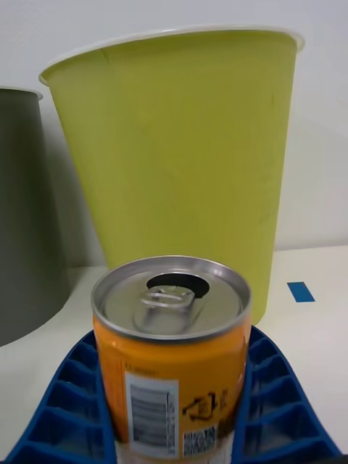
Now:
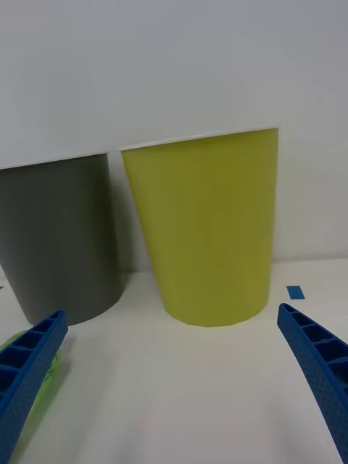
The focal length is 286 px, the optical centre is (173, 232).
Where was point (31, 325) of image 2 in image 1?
out of view
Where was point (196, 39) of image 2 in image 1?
out of view
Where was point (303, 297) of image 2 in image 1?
[312, 299]
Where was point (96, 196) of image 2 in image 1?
[15, 156]
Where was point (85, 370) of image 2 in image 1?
out of view
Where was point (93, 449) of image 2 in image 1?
out of view
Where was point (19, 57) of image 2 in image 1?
out of view
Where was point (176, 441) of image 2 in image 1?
out of view
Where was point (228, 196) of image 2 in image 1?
[222, 149]
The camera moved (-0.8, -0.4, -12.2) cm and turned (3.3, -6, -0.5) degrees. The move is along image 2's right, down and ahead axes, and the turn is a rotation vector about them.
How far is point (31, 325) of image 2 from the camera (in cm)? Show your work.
Same point in image 1: out of view, so can't triangulate
Depth by eye ≈ 42.1 cm
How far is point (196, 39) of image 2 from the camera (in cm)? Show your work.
Same point in image 1: out of view, so can't triangulate
Depth by eye ≈ 40.2 cm
